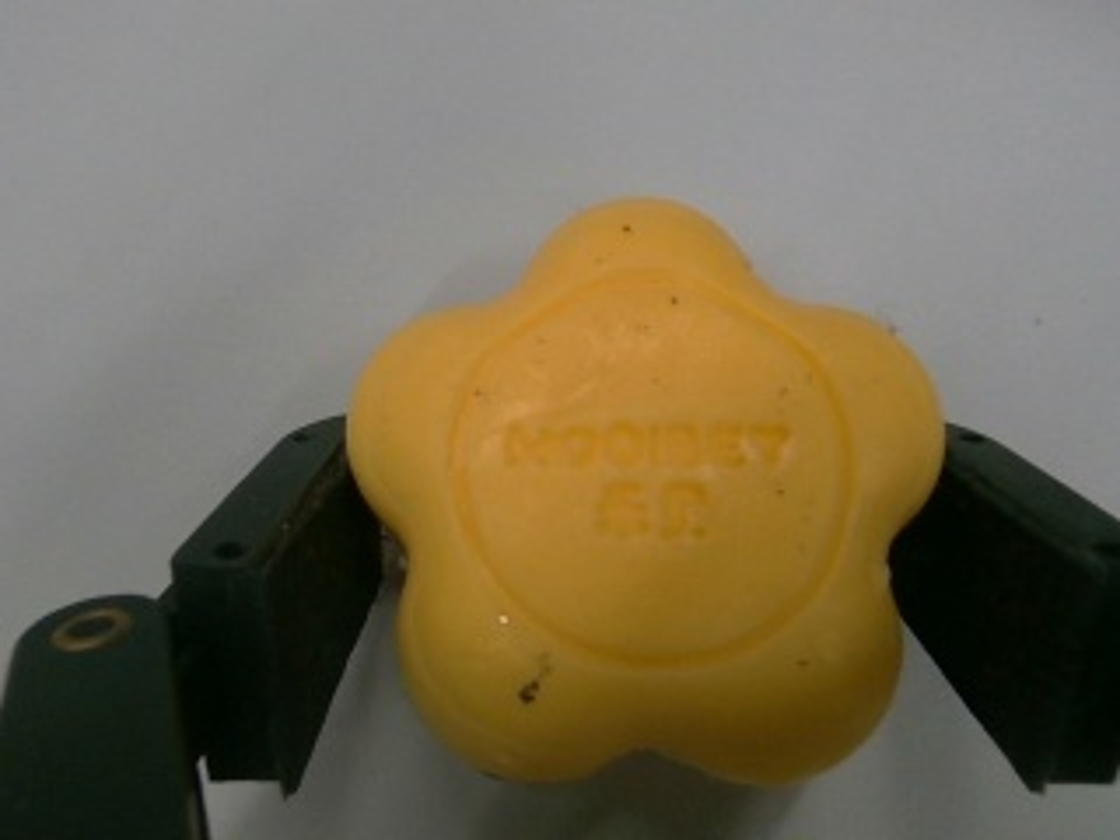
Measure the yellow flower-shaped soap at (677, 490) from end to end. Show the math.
Actual span: about 5.4 cm
Opposite edges: (361, 486), (924, 494)
Span in the image = sqrt((924 - 361)^2 + (494 - 486)^2) = 563 px
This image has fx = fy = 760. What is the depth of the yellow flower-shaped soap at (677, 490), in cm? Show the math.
Depth = focal length * actual span / span in the image = 760 * 5.4 / 563 = 7.3 cm
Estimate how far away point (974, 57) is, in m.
0.12
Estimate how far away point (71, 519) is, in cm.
10.9
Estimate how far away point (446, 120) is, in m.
0.12
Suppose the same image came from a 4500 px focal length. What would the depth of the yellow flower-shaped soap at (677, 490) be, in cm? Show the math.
Depth = focal length * actual span / span in the image = 4500 * 5.4 / 563 = 43.2 cm
